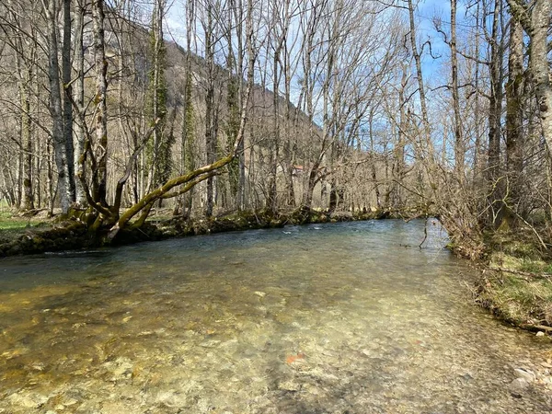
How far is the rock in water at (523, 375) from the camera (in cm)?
294.7
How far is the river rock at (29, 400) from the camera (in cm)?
248.2
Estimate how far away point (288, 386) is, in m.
2.787
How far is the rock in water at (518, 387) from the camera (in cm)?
277.9
